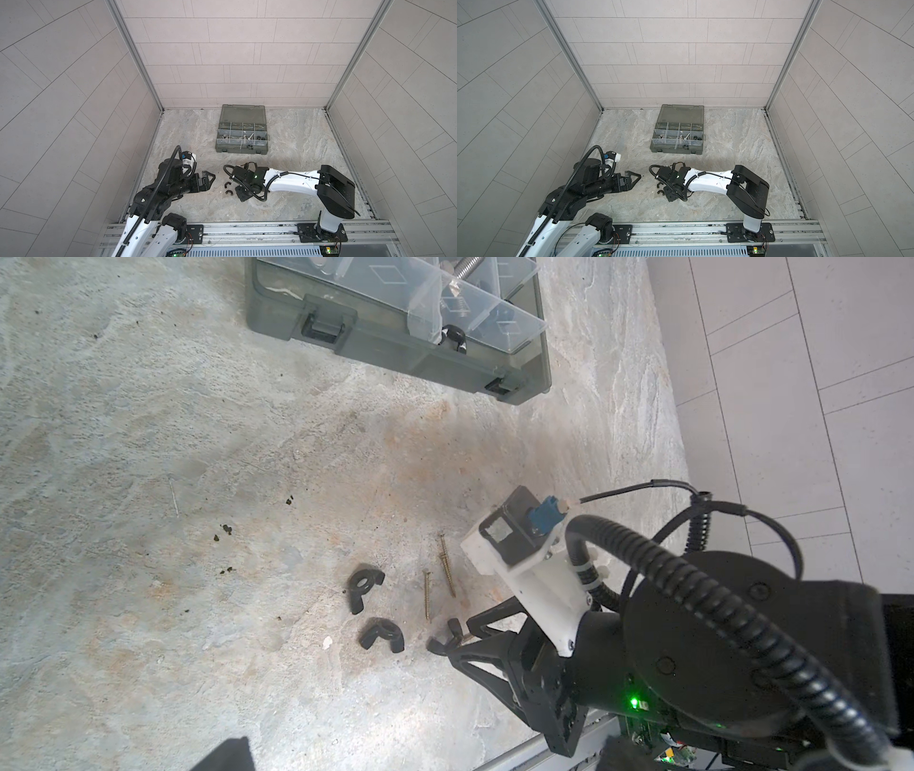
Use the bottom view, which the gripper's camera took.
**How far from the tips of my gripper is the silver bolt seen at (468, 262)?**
43.2 cm.

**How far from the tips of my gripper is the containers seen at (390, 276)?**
35.6 cm.

